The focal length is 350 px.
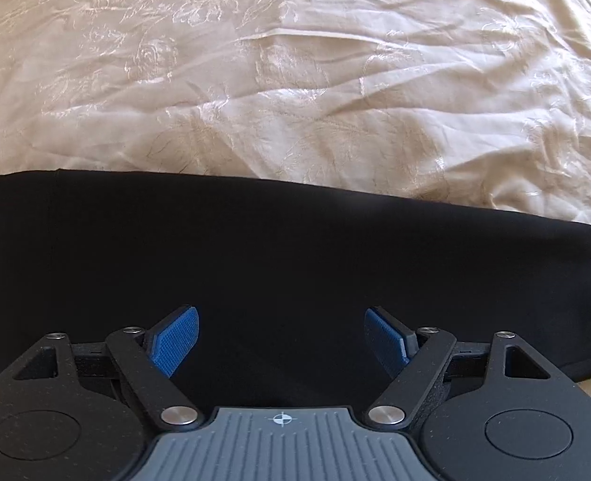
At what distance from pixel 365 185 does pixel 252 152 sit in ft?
0.275

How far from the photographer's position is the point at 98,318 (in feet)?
0.748

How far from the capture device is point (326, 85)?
0.835 feet

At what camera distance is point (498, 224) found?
23.2cm

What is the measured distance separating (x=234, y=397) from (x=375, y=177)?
179 mm

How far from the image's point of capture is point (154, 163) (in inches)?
9.78

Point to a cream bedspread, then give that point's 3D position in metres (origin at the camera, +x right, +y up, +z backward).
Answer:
[284,57], at (-0.008, 0.148, -0.259)

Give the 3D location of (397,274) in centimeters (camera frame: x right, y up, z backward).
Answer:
(6.8, -2.2, -22.8)

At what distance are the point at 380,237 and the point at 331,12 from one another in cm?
20.4

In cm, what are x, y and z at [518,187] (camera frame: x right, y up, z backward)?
(17.7, 4.1, -23.7)

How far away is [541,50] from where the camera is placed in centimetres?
25.8

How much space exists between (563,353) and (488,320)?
0.085 metres

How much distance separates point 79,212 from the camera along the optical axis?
0.791 ft

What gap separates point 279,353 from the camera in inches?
8.61

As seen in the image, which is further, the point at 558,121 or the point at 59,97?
the point at 59,97

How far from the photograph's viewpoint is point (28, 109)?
0.269 m

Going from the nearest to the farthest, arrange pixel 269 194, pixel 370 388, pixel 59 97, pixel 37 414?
pixel 37 414
pixel 370 388
pixel 269 194
pixel 59 97

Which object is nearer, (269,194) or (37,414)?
(37,414)
